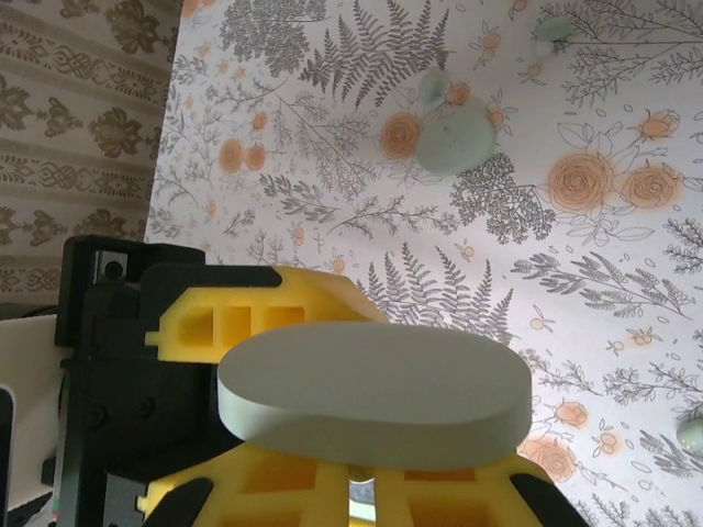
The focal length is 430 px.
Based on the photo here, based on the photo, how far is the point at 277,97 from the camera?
1.475 feet

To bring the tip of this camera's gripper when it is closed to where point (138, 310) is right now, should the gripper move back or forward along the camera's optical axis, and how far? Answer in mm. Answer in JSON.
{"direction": "forward", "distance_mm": 23}

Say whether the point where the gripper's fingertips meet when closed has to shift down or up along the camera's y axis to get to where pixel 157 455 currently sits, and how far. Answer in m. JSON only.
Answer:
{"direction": "down", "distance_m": 0.023}

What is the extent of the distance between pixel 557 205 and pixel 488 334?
0.108 meters

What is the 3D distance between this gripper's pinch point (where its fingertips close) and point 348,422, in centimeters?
3.0

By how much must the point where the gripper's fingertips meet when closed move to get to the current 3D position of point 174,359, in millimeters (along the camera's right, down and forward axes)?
(-49, -10, 19)

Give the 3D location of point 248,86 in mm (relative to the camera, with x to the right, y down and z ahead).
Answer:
(-117, -196, 473)

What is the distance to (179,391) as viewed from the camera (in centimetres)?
14.2

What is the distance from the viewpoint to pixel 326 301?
0.361 feet

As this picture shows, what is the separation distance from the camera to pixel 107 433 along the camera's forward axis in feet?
0.399

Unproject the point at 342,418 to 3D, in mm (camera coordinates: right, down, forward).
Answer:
(-2, 24, 66)

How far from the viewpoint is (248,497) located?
5.8cm

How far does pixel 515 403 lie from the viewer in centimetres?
6.7

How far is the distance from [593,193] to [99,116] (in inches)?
23.42

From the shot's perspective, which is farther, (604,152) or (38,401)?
(604,152)

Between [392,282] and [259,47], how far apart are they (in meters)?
0.299

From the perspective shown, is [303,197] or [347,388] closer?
[347,388]

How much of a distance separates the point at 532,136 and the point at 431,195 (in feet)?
0.288

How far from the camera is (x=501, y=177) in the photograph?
0.325 m

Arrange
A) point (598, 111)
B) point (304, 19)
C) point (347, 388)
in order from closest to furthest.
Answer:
point (347, 388) → point (598, 111) → point (304, 19)

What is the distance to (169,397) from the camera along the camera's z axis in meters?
0.139

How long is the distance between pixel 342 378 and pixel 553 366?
0.906 feet

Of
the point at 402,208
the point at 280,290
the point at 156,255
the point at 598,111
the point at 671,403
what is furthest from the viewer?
the point at 402,208

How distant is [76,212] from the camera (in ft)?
1.903

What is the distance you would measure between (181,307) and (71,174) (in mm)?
571

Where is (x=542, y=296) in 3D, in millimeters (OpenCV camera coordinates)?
(136, 25, 309)

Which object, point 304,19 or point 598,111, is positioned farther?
point 304,19
